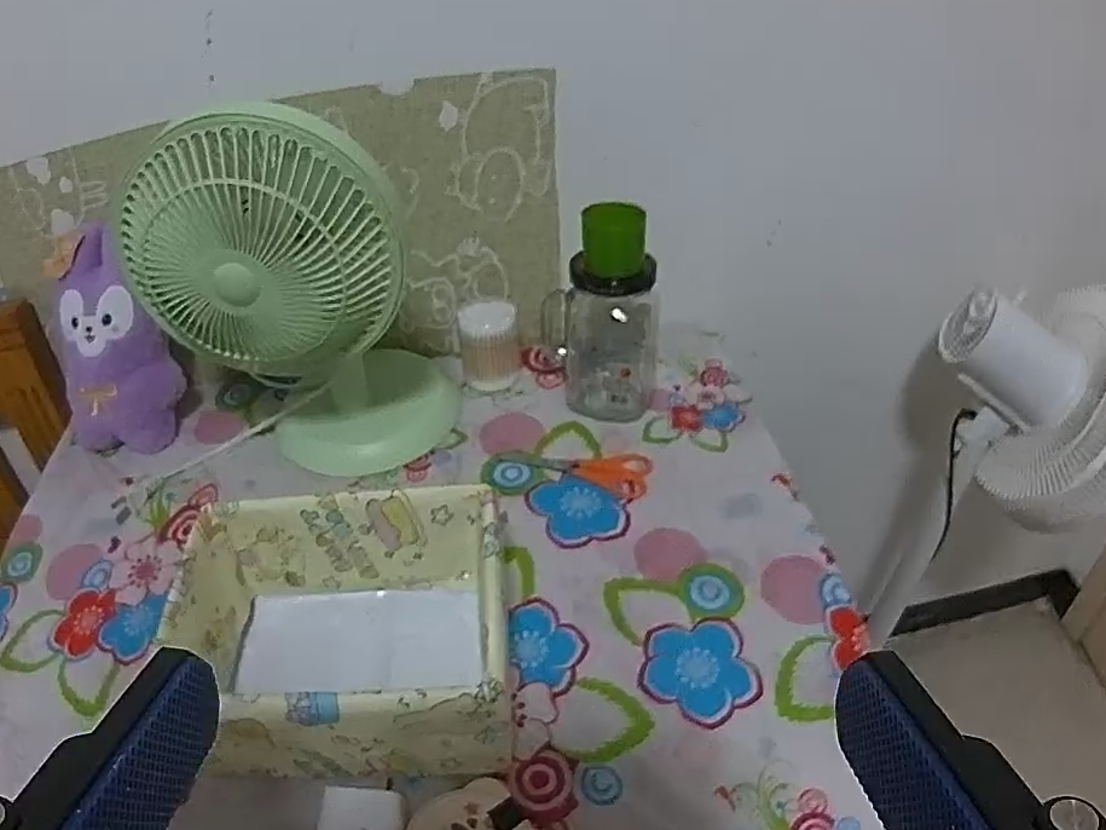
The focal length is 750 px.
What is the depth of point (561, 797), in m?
0.40
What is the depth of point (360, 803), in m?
0.38
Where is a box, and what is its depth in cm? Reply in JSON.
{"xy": [381, 541], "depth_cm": 48.5}
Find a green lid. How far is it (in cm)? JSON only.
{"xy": [608, 229], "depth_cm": 56.0}
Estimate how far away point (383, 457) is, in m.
0.64
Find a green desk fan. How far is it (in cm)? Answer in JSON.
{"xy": [260, 240], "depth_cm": 44.0}
